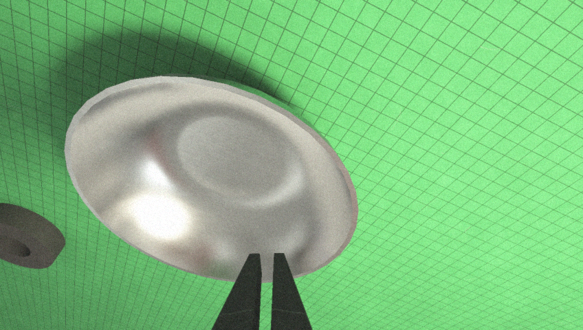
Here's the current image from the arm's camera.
- How far forward must the end effector still travel before its fingertips come level with the roll of tape at (29,234)?
- Approx. 12.5 cm
- Check: the bowl at (210,176) lies to the left of the end effector? Return a boolean.
- True
- How far across, left or right, is the roll of tape at (29,234) from the jaws?
- Left by 20.7 cm
- what depth is the bowl at (210,176) at
- Approx. 25.4 cm
- Under 10 cm from my fingertips to the surface at (361,295)? Return a boolean.
- False
- What lateral correction lines the TCP up with the surface at (219,194)?
- Left by 4.1 cm
- left or right to line up w/ the surface at (119,313)?
- Left
